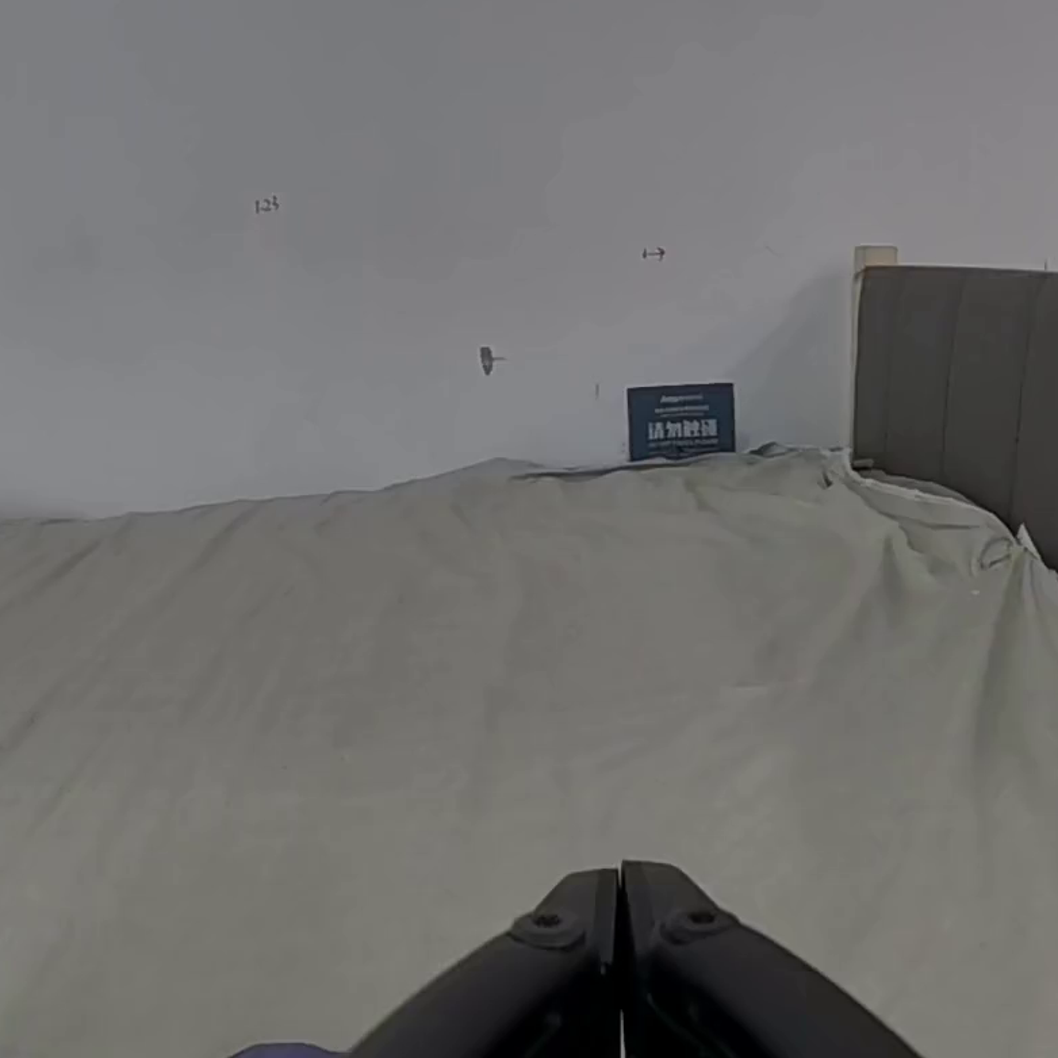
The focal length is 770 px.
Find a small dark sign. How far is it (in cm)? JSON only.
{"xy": [664, 420], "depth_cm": 124.8}
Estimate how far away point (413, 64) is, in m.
1.006
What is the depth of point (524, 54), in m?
1.024
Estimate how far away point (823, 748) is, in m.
0.473
